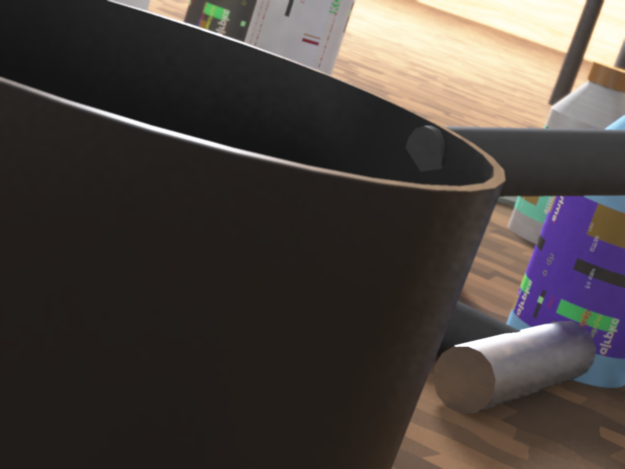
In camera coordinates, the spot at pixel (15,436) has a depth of 268 millimeters.
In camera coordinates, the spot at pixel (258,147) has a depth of 443 millimeters.
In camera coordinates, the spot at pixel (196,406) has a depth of 274 millimeters.
